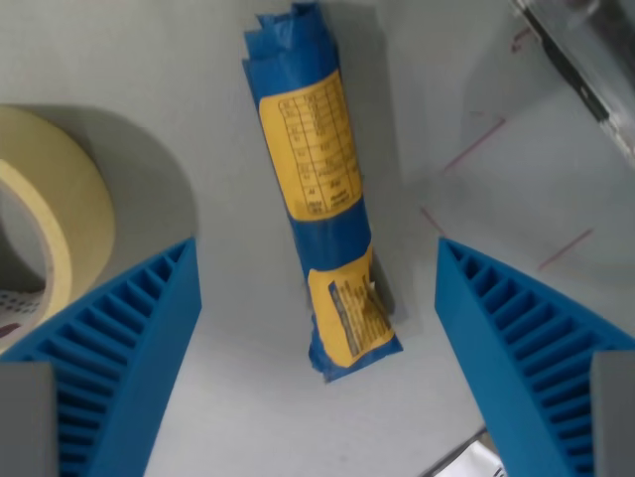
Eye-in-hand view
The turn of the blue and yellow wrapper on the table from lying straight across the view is 76°.
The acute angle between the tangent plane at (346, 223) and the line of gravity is 64°.
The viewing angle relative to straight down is 22°.
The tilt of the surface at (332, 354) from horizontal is 23°.
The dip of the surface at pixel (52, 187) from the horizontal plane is 89°.
